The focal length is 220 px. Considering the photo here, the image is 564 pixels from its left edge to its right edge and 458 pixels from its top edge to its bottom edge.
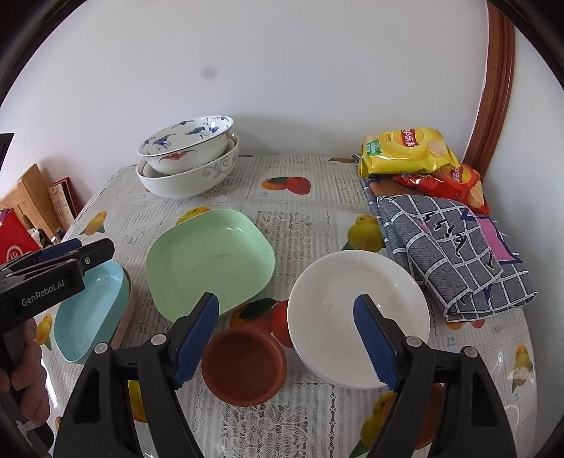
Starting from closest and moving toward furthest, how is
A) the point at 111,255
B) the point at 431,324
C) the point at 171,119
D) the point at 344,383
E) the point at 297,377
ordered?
the point at 344,383 < the point at 111,255 < the point at 297,377 < the point at 431,324 < the point at 171,119

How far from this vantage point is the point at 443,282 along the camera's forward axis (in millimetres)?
167

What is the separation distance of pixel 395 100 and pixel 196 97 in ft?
1.398

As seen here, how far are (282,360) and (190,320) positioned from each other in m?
0.105

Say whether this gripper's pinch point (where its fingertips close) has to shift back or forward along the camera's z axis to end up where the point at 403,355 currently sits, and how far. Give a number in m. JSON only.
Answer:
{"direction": "back", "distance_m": 0.065}

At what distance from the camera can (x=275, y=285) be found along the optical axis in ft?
0.780

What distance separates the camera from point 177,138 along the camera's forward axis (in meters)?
0.374

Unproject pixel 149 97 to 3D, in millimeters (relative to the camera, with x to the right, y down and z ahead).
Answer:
(-312, -326, 340)

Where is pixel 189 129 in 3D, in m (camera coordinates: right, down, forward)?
(-0.201, -0.232, 0.378)

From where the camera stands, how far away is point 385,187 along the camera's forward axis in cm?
35.1

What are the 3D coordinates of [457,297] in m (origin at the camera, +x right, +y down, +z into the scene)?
(0.158, 0.053, 0.151)

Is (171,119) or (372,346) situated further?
(171,119)

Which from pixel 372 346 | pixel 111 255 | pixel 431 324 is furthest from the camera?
pixel 431 324

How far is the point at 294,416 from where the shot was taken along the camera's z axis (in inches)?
5.73

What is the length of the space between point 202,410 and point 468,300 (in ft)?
1.044

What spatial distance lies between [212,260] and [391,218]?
0.231 m

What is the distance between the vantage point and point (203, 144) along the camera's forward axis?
276 mm

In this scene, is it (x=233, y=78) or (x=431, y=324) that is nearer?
(x=431, y=324)

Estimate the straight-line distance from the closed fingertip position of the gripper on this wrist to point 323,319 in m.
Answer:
0.068

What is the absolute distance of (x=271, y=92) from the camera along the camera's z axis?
361 millimetres

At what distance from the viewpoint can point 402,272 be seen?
0.588 feet

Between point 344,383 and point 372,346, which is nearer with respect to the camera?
point 372,346

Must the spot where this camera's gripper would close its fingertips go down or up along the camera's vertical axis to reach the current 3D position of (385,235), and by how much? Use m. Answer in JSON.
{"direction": "up", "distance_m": 0.042}

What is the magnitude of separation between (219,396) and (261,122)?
462mm

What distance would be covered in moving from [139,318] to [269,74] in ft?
1.507

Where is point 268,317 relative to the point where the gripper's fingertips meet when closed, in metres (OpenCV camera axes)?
(-0.019, 0.043, 0.084)

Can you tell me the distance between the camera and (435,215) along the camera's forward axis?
0.256 m
